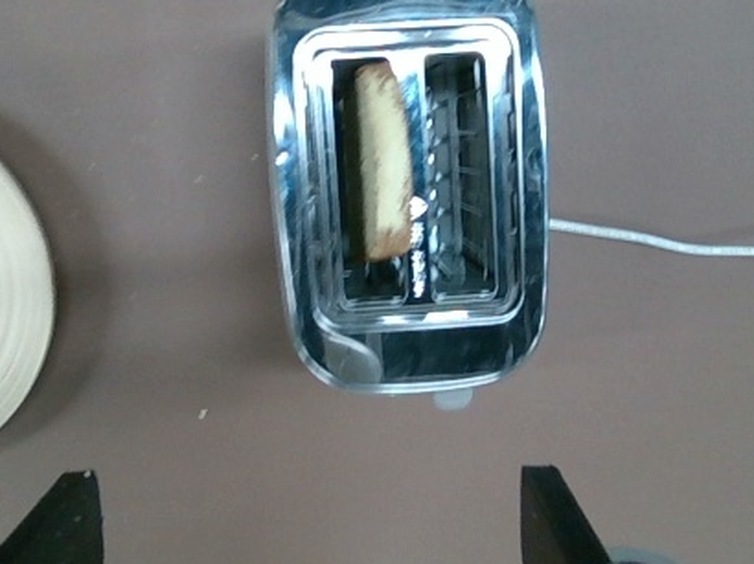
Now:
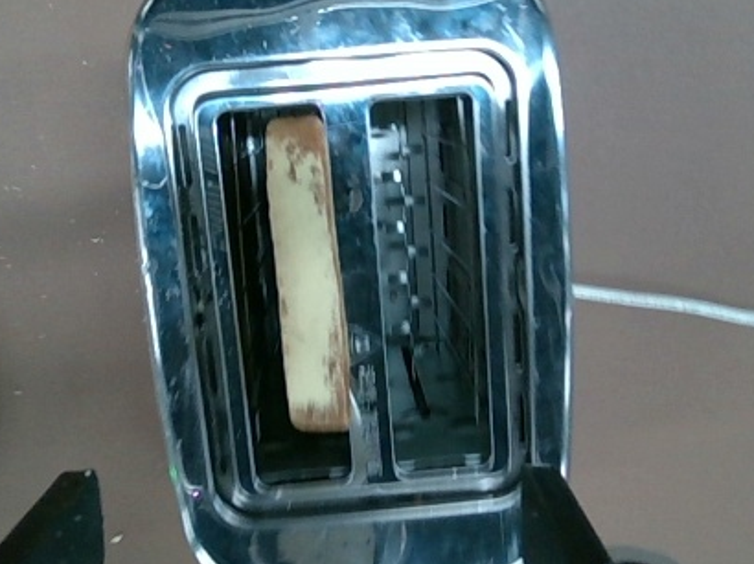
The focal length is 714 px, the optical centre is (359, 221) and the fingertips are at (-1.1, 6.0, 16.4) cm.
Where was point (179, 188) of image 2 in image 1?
[302, 108]
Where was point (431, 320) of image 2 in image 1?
[450, 228]
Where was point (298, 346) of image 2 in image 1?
[383, 189]
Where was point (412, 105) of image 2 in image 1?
[440, 72]
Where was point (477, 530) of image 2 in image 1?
[486, 337]
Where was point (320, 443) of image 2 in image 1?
[383, 288]
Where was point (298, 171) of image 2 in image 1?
[384, 89]
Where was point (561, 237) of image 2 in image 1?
[542, 147]
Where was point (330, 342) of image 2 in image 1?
[403, 187]
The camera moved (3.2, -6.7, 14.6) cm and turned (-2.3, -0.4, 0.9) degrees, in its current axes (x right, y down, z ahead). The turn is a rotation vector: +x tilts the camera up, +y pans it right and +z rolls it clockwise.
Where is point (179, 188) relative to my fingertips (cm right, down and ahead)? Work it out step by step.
Match in image 1: (302, 108)
Lens distortion: small
Corrected for the turn = (302, 108) rotated by (2.3, 0.4, -0.9) degrees = (305, 79)
Shift in x = 305 - 179 = 126 px
Pixels from centre = 305 - 359 = -54 px
Depth = (focal length * move right - pixels from centre * move ahead) / shift = (714 * 3.2 - (-54) * 14.6) / 126 = (2284.8 - (-788.4)) / 126 = 3073.2 / 126 = 24.4 cm
Right of the camera = (x - centre x) * depth / focal length = (179 - 359) * 24.4 / 714 = -6.2 cm
Down from the camera = (y - centre y) * depth / focal length = (188 - 221) * 24.4 / 714 = -1.1 cm
Offset = (right, down, depth) - fingertips = (-6.2, -1.1, 24.4) - (-1.1, 6.0, 16.4) = (-5.1, -7.1, 8.0) cm
Would the fingertips close on that exact spot? no
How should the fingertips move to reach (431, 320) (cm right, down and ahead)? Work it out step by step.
Match in image 1: (450, 228)
Lens distortion: small
Corrected for the turn = (450, 228) rotated by (2.3, 0.4, -0.9) degrees = (455, 198)
Shift in y = 198 - 320 = -122 px
Pixels from centre = 198 - 221 = -23 px
Depth = (focal length * move down - pixels from centre * move ahead) / shift = (714 * (-6.7) - (-23) * 14.6) / (-122) = (-4783.8 - (-335.8)) / (-122) = -4448 / (-122) = 36.5 cm
Right of the camera = (x - centre x) * depth / focal length = (431 - 359) * 36.5 / 714 = 3.7 cm
Down from the camera = (y - centre y) * depth / focal length = (320 - 221) * 36.5 / 714 = 5.1 cm
Offset = (right, down, depth) - fingertips = (3.7, 5.1, 36.5) - (-1.1, 6.0, 16.4) = (4.8, -0.9, 20.1) cm
Would the fingertips close on that exact spot? no
